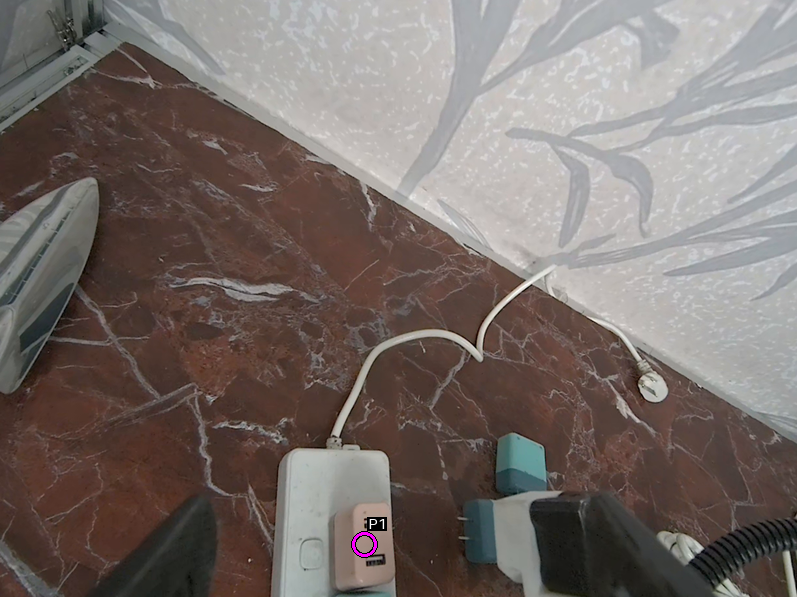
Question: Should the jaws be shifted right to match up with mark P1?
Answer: no

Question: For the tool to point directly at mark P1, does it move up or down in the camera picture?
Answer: down

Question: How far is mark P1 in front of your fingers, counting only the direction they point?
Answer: about 10.0 centimeters

